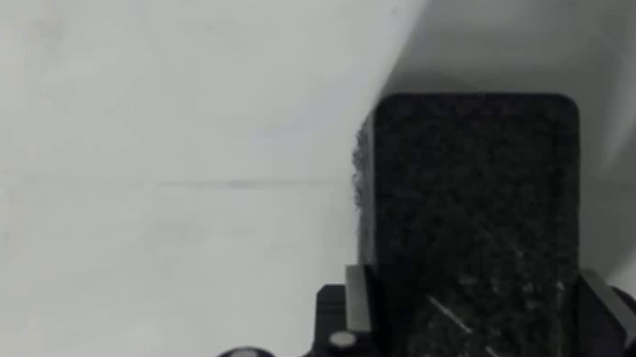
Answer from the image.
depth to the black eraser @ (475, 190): 15.3 centimetres.
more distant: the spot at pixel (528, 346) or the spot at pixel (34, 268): The spot at pixel (34, 268).
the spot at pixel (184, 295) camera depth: 18.5 centimetres.
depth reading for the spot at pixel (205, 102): 18.7 centimetres.
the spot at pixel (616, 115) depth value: 17.5 centimetres.
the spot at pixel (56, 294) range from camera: 18.9 centimetres.
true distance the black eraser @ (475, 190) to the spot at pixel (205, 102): 8.3 centimetres.
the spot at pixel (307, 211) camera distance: 18.3 centimetres.
